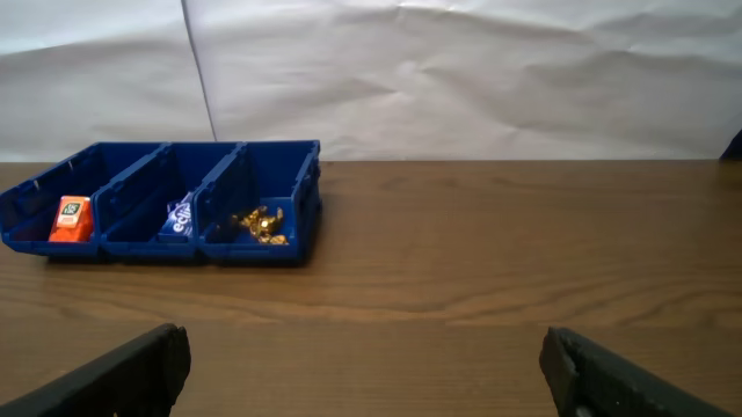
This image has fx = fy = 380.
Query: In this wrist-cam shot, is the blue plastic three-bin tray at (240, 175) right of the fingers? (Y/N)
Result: N.
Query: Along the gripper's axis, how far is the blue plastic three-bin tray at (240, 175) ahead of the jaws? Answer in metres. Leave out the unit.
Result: 0.336
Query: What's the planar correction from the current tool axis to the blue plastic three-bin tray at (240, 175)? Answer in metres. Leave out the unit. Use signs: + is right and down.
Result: -0.157, 0.099
